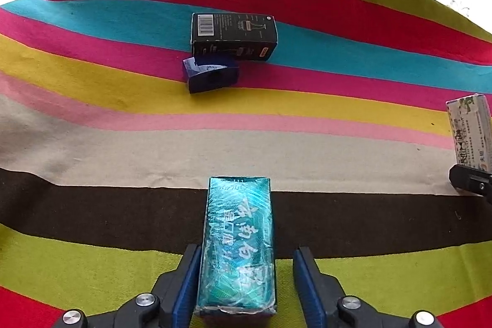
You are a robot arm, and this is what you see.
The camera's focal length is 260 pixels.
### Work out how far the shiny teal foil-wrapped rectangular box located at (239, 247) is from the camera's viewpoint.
10.4 centimeters

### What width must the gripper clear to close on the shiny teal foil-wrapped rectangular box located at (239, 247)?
3.0 centimeters

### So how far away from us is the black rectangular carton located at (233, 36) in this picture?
21.1 centimeters

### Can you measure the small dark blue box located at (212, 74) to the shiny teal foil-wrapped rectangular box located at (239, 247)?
17.3 centimeters

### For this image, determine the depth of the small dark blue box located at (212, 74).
21.9 centimeters

